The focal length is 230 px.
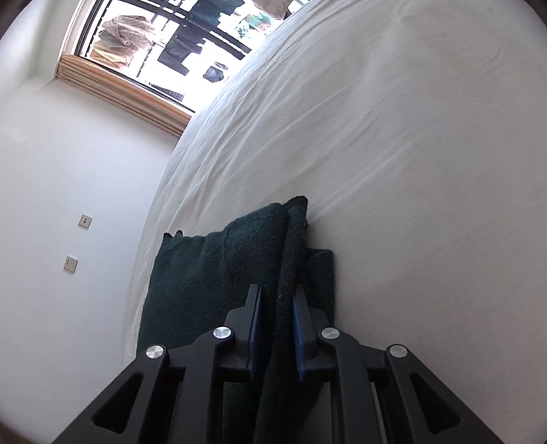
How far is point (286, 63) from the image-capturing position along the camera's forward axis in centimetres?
36.1

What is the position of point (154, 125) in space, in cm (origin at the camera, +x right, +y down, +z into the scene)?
(-124.4, -102.3, 197.0)

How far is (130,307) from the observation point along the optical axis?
0.54m

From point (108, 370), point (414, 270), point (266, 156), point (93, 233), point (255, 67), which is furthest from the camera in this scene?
point (93, 233)

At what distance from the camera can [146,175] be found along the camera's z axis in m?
1.72

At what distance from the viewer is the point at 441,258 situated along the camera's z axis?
0.269 ft

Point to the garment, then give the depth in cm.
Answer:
(277, 271), 12.0 cm

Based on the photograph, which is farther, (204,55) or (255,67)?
(204,55)

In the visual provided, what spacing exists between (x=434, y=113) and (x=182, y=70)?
3.70 metres

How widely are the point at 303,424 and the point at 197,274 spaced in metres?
0.12

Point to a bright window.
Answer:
[174, 40]

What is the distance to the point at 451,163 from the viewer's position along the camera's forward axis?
0.09 metres

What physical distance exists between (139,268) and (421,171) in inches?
28.19

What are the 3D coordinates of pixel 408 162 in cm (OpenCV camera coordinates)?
(7.9, -3.6, 11.3)

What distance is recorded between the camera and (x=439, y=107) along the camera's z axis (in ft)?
0.34

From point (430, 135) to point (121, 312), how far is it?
160.8cm

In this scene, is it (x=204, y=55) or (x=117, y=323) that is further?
(x=204, y=55)

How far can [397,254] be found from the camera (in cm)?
10.1

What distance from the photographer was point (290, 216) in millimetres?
142
